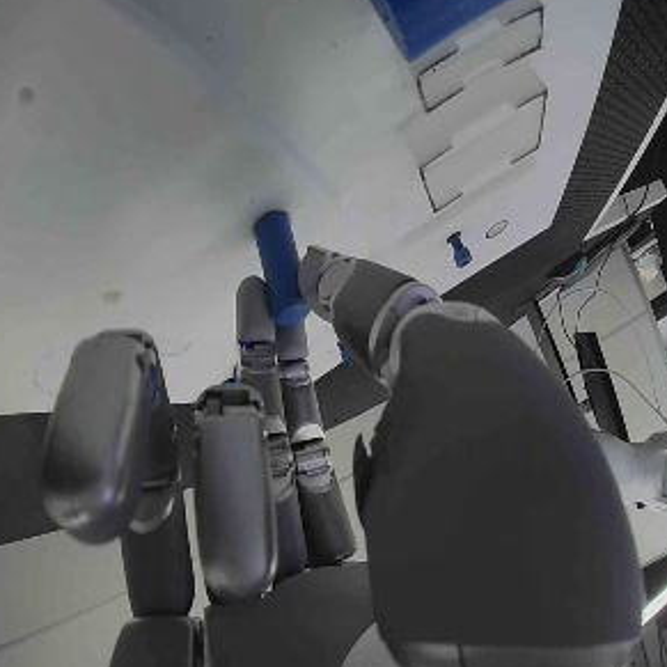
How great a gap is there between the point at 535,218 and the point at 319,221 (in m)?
0.23

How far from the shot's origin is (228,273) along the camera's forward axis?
165mm

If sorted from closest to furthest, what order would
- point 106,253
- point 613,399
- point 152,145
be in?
point 152,145, point 106,253, point 613,399

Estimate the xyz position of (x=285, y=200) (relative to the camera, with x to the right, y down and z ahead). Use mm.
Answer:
(-23, -50, 140)

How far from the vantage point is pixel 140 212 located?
10.8 centimetres

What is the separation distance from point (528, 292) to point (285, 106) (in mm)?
758

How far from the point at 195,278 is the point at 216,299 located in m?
0.03

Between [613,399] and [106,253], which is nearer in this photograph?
[106,253]

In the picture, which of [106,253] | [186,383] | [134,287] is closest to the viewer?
[106,253]

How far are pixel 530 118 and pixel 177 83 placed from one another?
14.4 centimetres

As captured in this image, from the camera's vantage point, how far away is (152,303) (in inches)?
6.10

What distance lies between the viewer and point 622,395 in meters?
0.95

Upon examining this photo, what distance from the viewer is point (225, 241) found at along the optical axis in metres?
0.14

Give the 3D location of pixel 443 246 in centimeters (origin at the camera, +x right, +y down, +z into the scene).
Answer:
(8.7, -5.7, 23.5)

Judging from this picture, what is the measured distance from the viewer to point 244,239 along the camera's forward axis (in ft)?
0.49

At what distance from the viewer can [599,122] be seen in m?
0.16

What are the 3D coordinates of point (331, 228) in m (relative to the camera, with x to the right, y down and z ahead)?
(-0.002, -0.047, 0.170)

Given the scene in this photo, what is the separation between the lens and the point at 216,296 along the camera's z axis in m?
0.18

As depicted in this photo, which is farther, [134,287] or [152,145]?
[134,287]

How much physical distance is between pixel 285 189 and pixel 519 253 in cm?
34.9

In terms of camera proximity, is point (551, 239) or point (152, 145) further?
point (551, 239)

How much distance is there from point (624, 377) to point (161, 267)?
157.7cm

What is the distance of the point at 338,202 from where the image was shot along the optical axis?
0.15m
